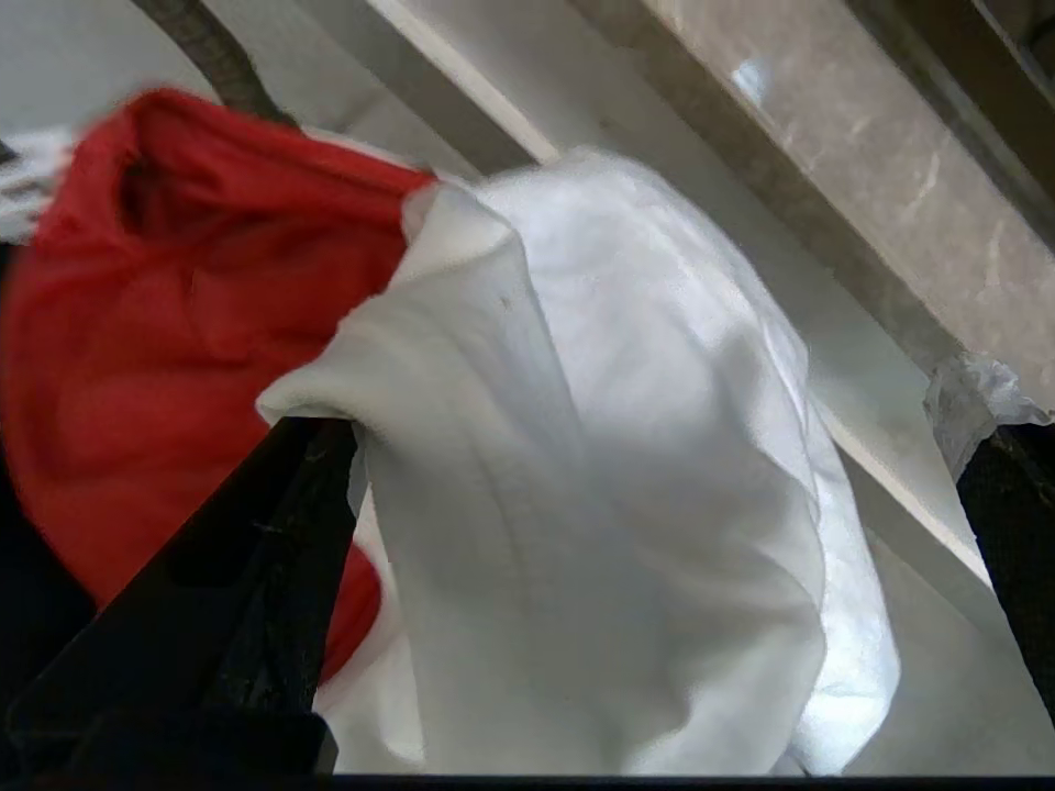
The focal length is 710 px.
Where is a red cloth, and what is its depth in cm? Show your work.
Location: (171, 331)
Edges: (15, 482), (298, 134)
Span in pixels = √((298 - 15)² + (482 - 134)²) = 449 px
Physical span ≈ 11.7 cm
Depth = focal length × physical span / span in pixels = 710 × 11.7 / 449 = 18.5 cm
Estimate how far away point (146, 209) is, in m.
0.194
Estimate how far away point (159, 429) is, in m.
0.179
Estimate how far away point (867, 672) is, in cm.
22.8
